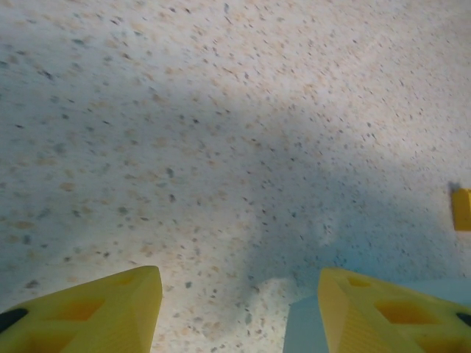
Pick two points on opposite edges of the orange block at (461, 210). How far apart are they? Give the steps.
Physical size ~ 4.2 cm
Endpoints: (461, 188), (461, 230)
Apparent size = 230 - 188 = 42 px
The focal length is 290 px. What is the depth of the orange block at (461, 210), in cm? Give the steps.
Depth = focal length * physical size / apparent size = 290 * 4.2 / 42 = 29.0 cm
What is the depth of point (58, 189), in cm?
10.8
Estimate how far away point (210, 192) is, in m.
0.143
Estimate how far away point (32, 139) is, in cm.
10.6
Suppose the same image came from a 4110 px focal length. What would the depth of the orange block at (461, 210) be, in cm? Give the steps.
Depth = focal length * physical size / apparent size = 4110 * 4.2 / 42 = 411.0 cm
